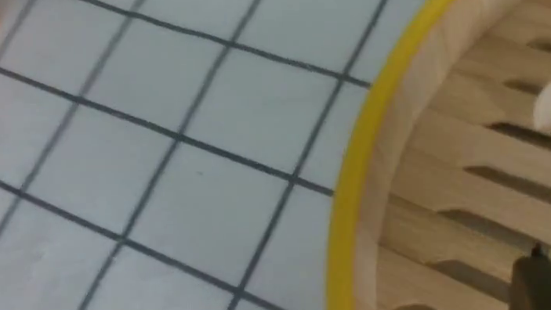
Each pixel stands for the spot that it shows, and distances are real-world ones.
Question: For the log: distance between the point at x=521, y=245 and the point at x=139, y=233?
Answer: ~0.126 m

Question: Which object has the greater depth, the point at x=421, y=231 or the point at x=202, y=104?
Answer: the point at x=202, y=104

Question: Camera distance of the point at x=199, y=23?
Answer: ~0.271 m

